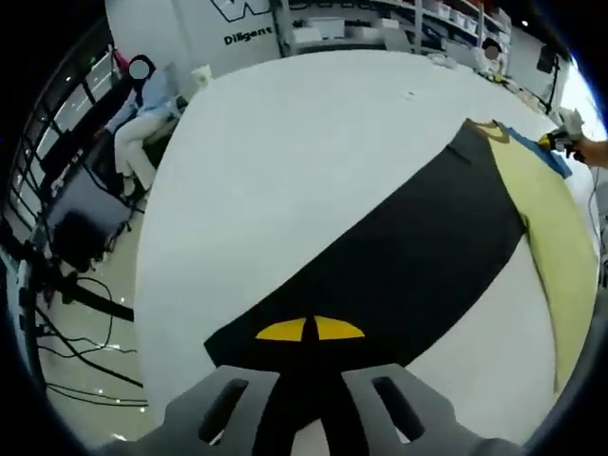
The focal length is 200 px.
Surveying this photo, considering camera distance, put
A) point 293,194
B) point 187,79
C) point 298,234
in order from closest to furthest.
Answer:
point 298,234 < point 293,194 < point 187,79

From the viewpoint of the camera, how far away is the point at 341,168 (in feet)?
0.645

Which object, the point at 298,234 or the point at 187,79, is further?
the point at 187,79

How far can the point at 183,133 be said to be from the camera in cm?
31.4

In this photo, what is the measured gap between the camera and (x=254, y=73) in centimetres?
49.7

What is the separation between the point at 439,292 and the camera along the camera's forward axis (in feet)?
0.382

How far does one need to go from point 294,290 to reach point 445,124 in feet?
1.047

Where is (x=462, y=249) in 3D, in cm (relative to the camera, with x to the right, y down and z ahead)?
(12.8, 1.8, 13.1)

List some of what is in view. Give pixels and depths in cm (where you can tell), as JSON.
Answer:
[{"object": "seated person", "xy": [142, 114]}, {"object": "pale yellow panel", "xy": [552, 218]}, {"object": "white table", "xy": [285, 172], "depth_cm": 20.2}]

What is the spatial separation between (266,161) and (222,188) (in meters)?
0.058

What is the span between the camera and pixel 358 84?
0.333 m

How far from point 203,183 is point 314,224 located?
5.80 inches

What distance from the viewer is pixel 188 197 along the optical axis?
0.206m

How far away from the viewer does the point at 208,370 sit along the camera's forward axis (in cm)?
10.9

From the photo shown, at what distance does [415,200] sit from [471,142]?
183 mm

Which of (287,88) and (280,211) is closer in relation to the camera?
(280,211)

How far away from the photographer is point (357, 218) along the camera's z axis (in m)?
0.163

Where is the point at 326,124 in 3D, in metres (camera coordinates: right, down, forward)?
(0.025, -0.137, 0.246)
